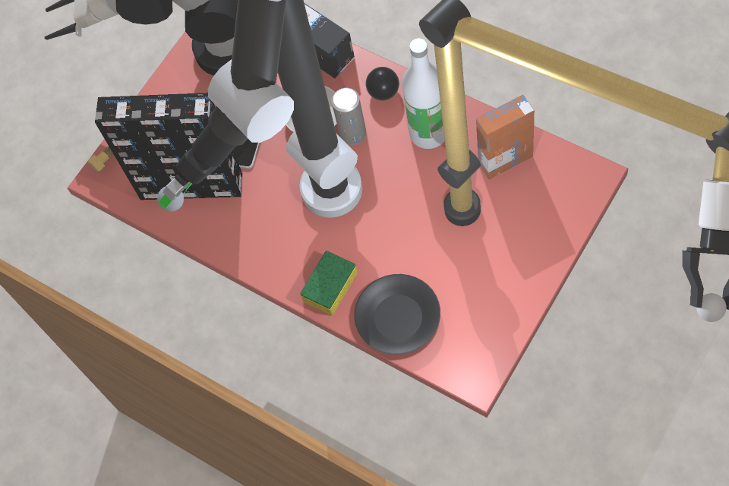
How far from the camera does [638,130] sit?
11.118 ft

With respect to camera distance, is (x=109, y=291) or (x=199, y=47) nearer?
(x=199, y=47)

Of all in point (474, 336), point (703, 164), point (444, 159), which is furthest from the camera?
point (703, 164)

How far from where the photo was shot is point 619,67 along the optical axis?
3.477 meters

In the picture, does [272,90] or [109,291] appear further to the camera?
[109,291]

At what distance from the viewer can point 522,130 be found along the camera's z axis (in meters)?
2.308

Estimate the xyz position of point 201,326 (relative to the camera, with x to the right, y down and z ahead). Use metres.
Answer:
(-0.424, 0.217, 3.282)

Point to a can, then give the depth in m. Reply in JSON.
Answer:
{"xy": [348, 115], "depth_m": 2.372}

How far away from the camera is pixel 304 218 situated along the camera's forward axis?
7.940 ft

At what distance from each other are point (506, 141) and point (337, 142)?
31.3 centimetres

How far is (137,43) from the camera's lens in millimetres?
3684

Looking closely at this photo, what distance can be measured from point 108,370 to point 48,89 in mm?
1271

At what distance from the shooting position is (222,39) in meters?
2.474

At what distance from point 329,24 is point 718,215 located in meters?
0.967

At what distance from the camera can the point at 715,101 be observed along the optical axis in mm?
3401

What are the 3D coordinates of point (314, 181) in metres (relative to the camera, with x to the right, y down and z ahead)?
(-0.094, -0.114, 2.349)

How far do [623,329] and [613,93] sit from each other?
4.678ft

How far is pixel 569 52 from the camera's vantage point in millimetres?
3514
